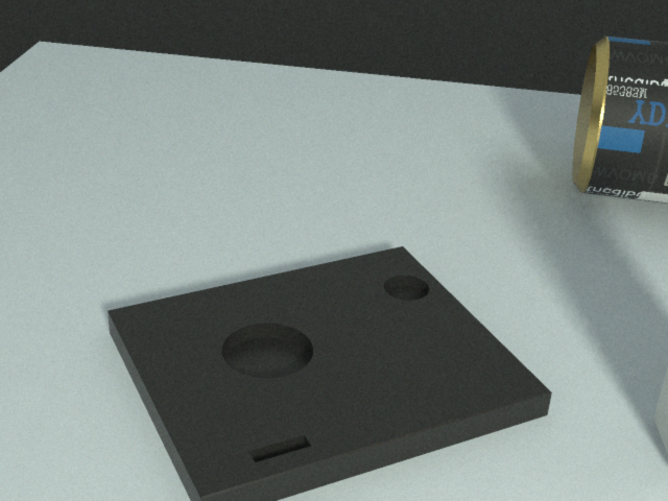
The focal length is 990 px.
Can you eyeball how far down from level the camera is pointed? 31 deg.
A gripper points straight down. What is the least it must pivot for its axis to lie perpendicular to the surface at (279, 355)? 0 deg.
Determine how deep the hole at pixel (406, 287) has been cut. 5 millimetres.
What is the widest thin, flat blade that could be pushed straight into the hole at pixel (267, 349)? 32 millimetres.
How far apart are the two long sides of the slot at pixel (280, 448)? 5 millimetres.
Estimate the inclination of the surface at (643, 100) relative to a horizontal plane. 55 deg.
